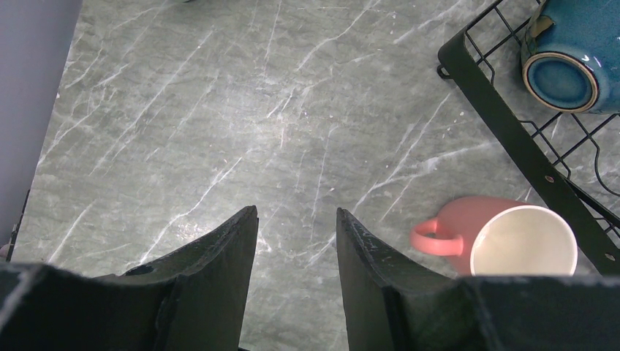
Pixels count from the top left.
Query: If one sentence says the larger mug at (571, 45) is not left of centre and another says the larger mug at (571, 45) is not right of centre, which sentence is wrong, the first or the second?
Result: the second
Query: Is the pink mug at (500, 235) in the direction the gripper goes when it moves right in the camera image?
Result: yes
